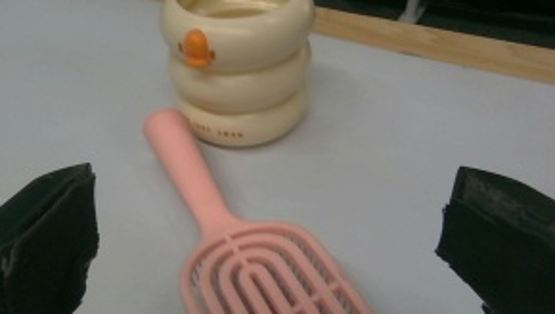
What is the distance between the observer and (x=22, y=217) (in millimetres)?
64

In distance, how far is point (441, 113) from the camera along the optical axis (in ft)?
1.110

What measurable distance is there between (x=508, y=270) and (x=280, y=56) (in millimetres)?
212

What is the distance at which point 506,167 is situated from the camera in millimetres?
298

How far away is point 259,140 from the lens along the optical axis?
0.302 m

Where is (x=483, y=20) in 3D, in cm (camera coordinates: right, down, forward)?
(79.6, -53.5, 174.0)

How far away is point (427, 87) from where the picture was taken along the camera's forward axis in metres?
0.364

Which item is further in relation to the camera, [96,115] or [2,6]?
[2,6]

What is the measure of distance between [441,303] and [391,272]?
0.092ft

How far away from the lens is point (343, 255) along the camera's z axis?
0.808ft

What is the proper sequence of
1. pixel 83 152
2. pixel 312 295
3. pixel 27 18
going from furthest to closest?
pixel 27 18
pixel 83 152
pixel 312 295

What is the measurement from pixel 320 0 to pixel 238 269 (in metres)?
1.833

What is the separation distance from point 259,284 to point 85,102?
0.240m

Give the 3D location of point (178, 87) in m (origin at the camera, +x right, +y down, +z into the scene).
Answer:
(-0.069, -0.049, 0.286)

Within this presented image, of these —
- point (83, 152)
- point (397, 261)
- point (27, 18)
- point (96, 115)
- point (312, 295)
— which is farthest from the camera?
point (27, 18)

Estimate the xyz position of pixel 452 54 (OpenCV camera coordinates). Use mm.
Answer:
(170, -101, 434)

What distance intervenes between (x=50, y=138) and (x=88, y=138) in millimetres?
32

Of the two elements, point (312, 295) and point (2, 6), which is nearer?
point (312, 295)

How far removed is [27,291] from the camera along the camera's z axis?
0.062 m

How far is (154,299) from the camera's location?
8.70 inches

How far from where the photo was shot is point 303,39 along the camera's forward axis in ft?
0.907

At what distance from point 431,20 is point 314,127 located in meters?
1.621
